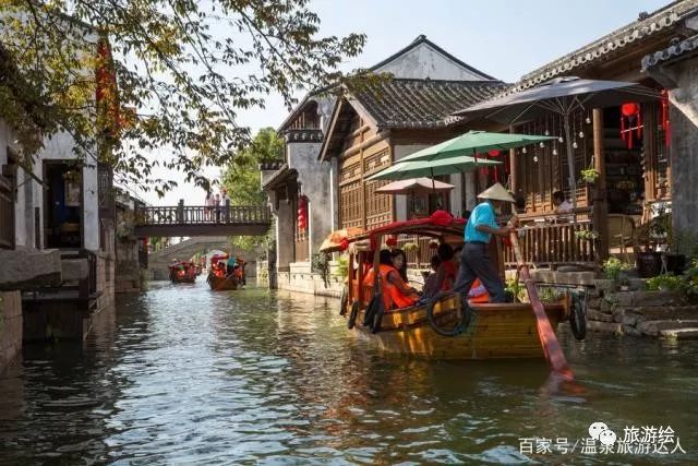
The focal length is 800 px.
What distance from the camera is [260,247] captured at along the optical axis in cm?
5281

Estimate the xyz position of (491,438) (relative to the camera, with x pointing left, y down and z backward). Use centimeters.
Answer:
(-99, 143, -559)

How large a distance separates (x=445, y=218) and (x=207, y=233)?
103 feet

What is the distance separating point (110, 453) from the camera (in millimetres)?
5523

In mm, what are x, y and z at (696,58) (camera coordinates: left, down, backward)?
(-4895, -2459, -11312)

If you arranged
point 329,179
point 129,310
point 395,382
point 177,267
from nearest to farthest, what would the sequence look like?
point 395,382 < point 129,310 < point 329,179 < point 177,267

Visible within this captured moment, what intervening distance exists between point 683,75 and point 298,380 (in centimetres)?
722

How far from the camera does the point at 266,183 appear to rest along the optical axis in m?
35.7

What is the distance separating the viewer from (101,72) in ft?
31.3

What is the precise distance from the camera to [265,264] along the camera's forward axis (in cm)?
4344

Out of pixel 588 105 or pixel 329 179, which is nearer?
pixel 588 105

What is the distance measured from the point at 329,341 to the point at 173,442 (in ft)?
21.9

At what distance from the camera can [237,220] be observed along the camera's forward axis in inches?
1582

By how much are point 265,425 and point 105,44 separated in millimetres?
4623

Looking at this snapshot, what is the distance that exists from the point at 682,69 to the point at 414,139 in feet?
29.4

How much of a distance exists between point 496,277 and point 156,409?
410 centimetres

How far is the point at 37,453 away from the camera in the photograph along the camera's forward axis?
5531mm

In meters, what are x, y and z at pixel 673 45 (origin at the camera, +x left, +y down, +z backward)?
(-4.47, -2.59, -11.07)

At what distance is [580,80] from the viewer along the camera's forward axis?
1202 cm

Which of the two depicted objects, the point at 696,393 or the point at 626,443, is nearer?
the point at 626,443

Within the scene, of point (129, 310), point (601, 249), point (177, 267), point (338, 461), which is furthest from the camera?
point (177, 267)

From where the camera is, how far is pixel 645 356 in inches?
351
